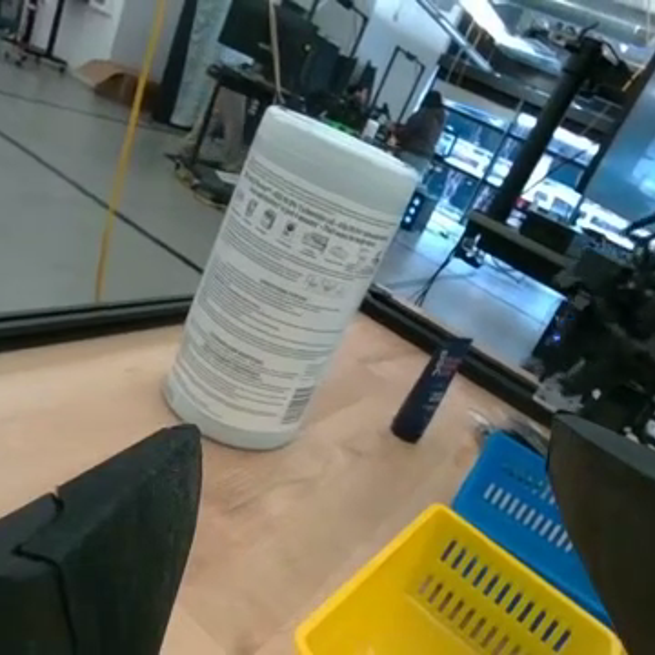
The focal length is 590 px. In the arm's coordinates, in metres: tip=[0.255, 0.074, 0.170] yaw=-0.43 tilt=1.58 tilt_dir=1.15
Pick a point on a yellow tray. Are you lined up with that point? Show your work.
Yellow tray: pixel (444, 597)
Where the gripper would land if lowered straight down: below the picture
Gap right in the picture ≈ 0.136 m
Gap up in the picture ≈ 0.165 m
Picture right, in the arm's axes = (cos(yaw), sin(yaw)) = (cos(-0.43), sin(-0.43)) = (0.909, -0.417)
Picture up, in the arm's axes = (-sin(yaw), cos(yaw)) = (0.417, 0.909)
Move = gap right · picture right + gap up · picture up = 0.136 · (0.909, -0.417) + 0.165 · (0.417, 0.909) = (0.192, 0.093) m
New position = tip + move = (0.255, 0.074) + (0.192, 0.093) = (0.447, 0.167) m
Length of the move = √(0.192² + 0.093²) = 0.213 m
Lined up (within 0.02 m)? 0.213 ≥ 0.02, so no
